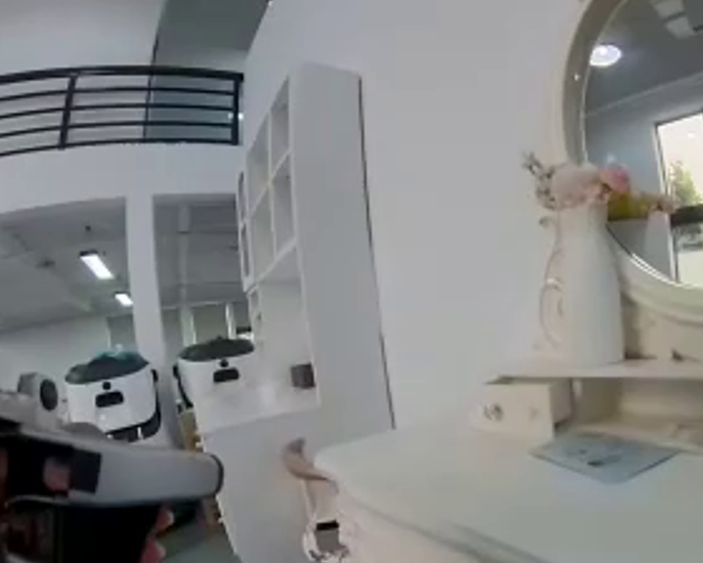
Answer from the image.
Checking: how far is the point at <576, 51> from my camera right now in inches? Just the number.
22.6
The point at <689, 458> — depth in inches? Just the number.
9.7
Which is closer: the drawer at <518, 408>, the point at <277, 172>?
drawer at <518, 408>
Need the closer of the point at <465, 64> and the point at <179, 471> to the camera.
point at <179, 471>
